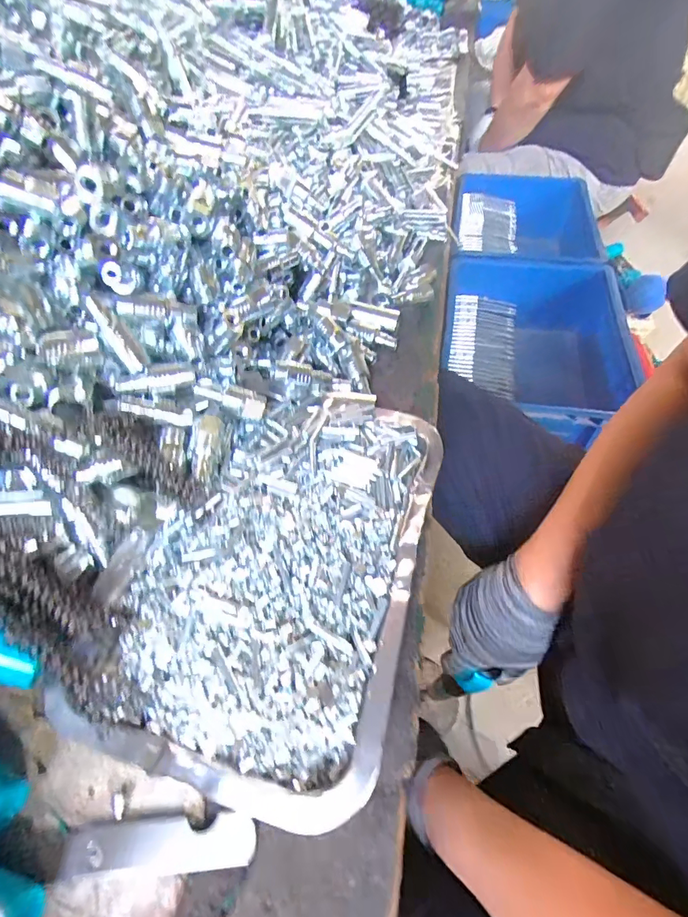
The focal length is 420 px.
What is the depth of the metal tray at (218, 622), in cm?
27.9
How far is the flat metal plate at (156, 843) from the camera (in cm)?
20.2
